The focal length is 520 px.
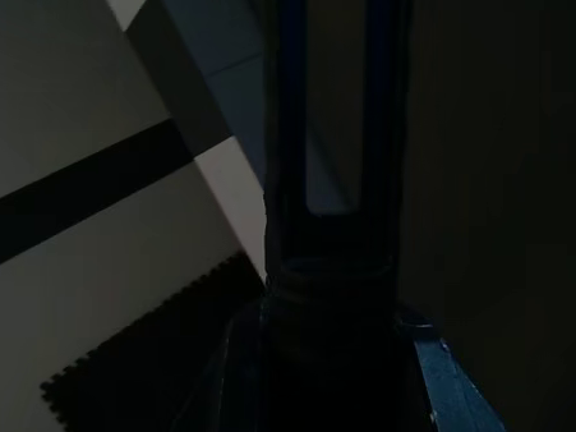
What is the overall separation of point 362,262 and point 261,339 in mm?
19

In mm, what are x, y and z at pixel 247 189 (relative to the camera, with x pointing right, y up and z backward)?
(-56, 35, -709)

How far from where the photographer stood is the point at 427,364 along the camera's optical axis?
73mm

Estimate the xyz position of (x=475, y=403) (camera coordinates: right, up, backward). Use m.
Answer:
(0.026, -0.026, -0.070)

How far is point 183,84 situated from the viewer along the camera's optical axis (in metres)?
0.693

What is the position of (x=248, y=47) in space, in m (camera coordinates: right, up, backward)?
(-0.054, 0.228, -0.708)

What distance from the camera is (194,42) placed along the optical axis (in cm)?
67.0

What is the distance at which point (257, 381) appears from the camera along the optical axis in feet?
0.223

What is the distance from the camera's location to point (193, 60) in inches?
26.13

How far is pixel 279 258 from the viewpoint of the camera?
7.5 cm

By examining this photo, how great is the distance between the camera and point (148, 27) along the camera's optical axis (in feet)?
2.256

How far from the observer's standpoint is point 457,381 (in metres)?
0.072

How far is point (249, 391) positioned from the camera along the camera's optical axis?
2.63 inches
